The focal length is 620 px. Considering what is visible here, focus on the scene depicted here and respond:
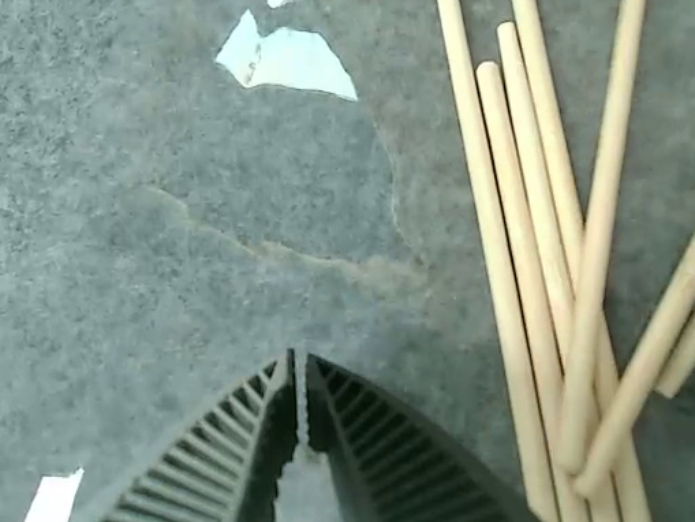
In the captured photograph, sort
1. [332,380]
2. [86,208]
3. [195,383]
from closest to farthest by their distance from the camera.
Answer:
[332,380] < [195,383] < [86,208]

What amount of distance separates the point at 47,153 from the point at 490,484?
16.3 centimetres

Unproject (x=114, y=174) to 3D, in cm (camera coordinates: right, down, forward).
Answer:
(-6.8, -2.5, 18.1)

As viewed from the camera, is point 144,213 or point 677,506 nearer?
point 677,506

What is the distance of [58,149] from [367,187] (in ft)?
0.32

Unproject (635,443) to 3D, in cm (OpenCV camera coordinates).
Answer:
(6.3, 4.0, 13.5)

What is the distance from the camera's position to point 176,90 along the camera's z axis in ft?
0.60

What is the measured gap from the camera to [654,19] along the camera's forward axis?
159 mm

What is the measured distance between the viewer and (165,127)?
0.18 m

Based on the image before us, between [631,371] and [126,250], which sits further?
[126,250]

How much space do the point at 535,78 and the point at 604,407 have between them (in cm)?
8.2

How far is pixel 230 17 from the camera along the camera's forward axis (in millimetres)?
186

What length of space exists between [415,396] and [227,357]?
5.0 cm

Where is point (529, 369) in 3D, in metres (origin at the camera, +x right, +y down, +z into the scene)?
(0.041, 0.024, 0.138)

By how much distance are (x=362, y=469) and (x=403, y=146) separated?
94mm

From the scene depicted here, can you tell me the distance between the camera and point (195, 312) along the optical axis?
16.5 centimetres

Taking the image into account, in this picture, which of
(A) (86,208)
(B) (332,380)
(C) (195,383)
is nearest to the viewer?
(B) (332,380)

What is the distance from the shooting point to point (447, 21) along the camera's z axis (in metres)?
0.17

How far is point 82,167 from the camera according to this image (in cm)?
18.4

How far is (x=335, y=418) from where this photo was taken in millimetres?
109

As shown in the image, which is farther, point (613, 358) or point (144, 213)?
point (144, 213)

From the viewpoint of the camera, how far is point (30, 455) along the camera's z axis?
165 millimetres

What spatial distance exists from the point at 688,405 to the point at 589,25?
0.10 meters
